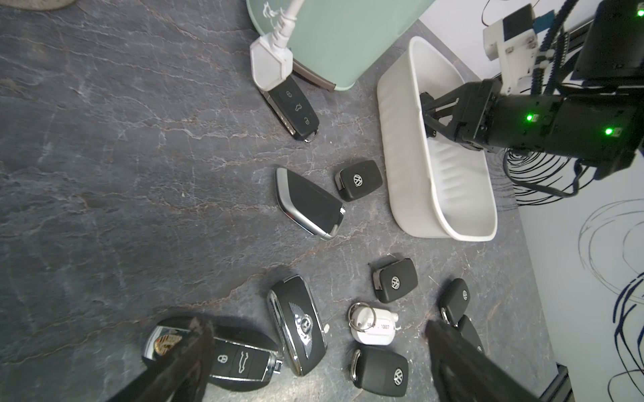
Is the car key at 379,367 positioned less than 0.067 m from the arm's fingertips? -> No
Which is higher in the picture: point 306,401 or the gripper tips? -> The gripper tips
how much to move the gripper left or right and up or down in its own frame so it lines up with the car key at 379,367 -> Right: 0.054 m; down: 0.128 m
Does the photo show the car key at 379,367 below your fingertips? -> Yes
